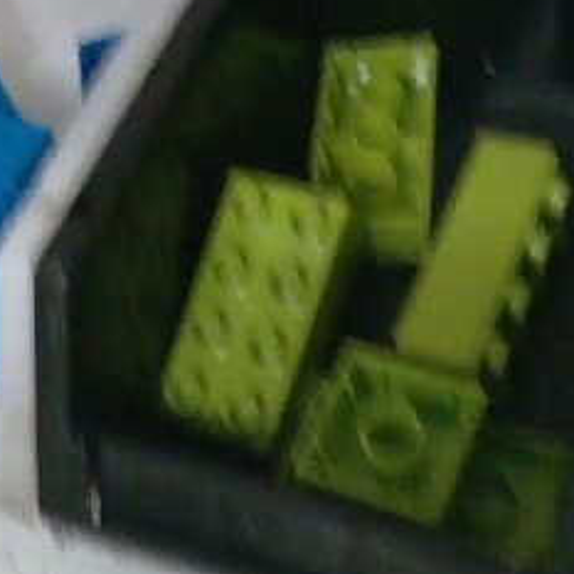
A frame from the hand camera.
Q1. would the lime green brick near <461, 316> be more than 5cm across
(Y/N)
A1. N

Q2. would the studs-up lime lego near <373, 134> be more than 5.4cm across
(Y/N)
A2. N

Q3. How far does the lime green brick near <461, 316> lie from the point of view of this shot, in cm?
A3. 21.8cm

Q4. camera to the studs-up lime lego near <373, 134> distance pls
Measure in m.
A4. 0.264m

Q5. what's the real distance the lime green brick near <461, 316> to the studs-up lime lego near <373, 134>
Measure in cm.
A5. 7.0cm

